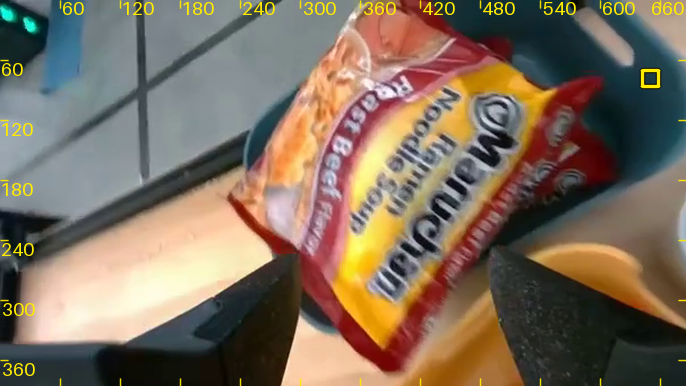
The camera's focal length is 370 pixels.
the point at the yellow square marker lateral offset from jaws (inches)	right: 4.3
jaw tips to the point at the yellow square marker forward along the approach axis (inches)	2.6
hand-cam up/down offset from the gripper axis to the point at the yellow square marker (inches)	up: 2.0
